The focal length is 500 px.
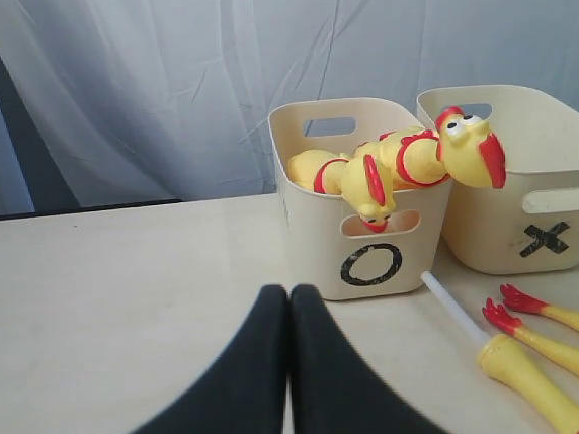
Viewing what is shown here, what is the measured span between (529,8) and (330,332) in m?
0.845

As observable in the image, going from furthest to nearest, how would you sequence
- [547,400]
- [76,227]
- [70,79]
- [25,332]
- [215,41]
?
[70,79]
[215,41]
[76,227]
[25,332]
[547,400]

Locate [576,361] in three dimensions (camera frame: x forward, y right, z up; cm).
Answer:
(46.0, 25.6, -12.8)

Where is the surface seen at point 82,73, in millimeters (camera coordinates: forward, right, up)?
(808, -340, 236)

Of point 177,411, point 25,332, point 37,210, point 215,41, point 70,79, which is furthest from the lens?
point 37,210

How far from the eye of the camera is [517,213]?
0.527 meters

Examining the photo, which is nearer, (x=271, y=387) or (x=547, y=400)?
(x=271, y=387)

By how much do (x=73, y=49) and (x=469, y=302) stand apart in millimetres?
688

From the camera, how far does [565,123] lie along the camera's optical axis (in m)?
0.654

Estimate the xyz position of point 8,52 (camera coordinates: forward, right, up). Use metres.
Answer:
(0.811, -0.463, 0.272)

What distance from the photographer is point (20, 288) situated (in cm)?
58.1

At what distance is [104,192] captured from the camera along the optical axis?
1029 millimetres

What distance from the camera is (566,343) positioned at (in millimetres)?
503

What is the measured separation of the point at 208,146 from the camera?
0.869 m

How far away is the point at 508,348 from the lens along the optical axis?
45.0 cm

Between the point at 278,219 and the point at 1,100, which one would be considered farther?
the point at 1,100

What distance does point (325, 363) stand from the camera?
83 millimetres

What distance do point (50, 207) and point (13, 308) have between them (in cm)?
54.5

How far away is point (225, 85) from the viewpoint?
0.798 meters

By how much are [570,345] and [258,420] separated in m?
0.525

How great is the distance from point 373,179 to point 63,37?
0.646 meters

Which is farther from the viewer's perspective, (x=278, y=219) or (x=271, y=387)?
(x=278, y=219)

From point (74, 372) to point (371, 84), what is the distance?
0.602 metres
